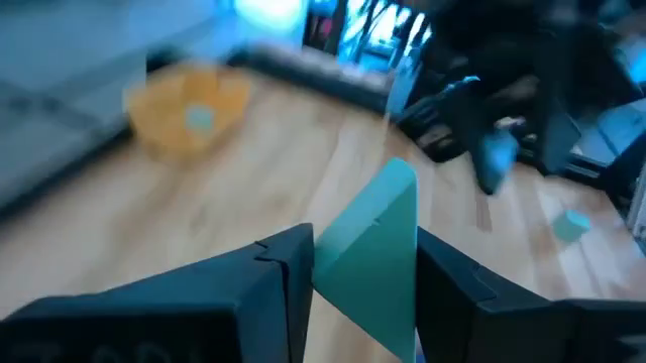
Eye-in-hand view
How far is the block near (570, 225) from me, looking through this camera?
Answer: 45.5 centimeters
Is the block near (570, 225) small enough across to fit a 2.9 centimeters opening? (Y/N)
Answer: N
